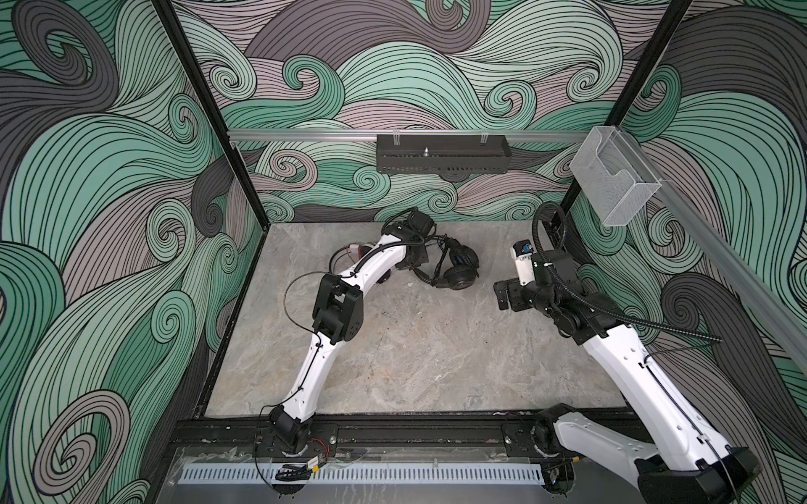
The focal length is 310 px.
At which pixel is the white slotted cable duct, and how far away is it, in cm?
(188, 474), 70.6 cm
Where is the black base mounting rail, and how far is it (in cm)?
(413, 442), 76.1 cm
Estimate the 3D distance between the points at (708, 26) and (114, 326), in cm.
142.2
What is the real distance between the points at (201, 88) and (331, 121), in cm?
36.3
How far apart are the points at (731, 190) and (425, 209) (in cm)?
84.2
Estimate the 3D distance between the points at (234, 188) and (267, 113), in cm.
29.5
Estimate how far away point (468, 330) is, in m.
0.952
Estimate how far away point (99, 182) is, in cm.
58.5
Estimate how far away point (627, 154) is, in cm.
87.1
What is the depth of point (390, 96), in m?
0.915
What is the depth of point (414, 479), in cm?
70.1
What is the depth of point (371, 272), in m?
0.646
